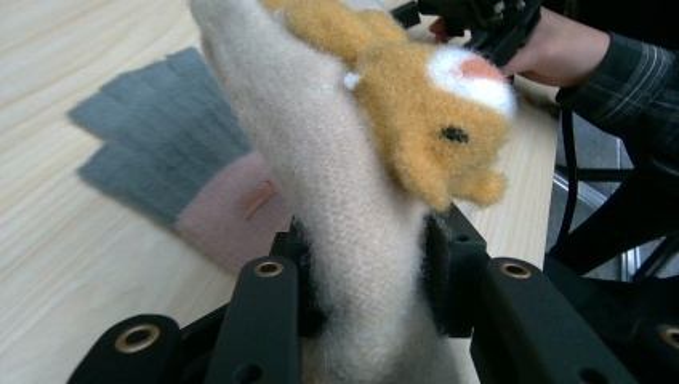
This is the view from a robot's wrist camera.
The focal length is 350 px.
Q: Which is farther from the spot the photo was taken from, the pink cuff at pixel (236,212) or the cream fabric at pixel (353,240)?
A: the pink cuff
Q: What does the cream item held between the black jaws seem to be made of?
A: fuzzy knitted wool or similar yarn
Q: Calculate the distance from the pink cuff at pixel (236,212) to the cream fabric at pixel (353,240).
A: approx. 5.5 inches
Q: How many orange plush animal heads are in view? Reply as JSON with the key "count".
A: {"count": 1}
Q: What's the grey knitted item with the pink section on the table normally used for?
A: keeping hands warm
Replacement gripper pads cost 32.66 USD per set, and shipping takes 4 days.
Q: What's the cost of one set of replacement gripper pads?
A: One set of replacement gripper pads costs 32.66 USD.
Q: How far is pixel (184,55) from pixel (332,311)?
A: approx. 9.6 inches
